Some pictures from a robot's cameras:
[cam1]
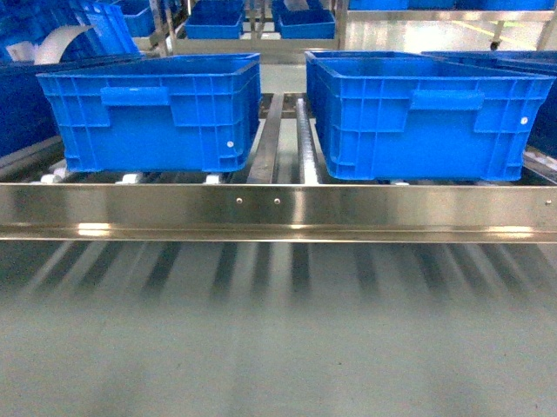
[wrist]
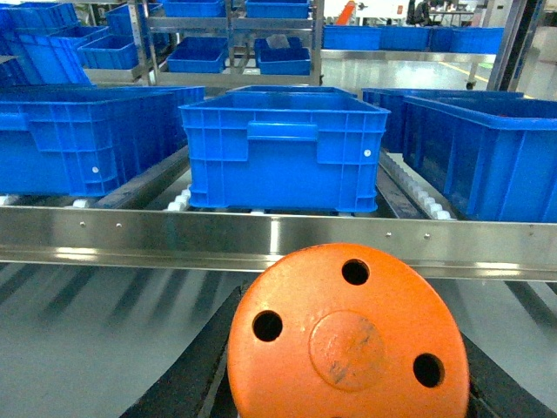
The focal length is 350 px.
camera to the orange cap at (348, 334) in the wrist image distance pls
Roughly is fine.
6 centimeters

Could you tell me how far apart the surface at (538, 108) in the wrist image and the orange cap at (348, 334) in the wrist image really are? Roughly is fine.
105 centimeters

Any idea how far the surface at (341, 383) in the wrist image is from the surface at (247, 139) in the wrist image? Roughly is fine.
48 centimeters

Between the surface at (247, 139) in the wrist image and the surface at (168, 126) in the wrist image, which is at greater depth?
The surface at (168, 126) in the wrist image

